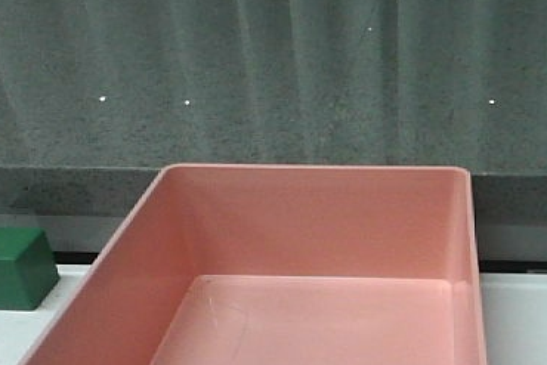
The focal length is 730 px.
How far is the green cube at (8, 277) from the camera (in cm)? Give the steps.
Real size ≈ 6.6 cm
Edge pixels: (8, 228), (8, 309)
Size in pixels = 309 - 228 = 81 px
Depth = focal length * real size / size in pixels = 730 * 6.6 / 81 = 59.5 cm
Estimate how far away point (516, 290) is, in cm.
60.2
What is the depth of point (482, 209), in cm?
59.7
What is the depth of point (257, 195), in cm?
57.6
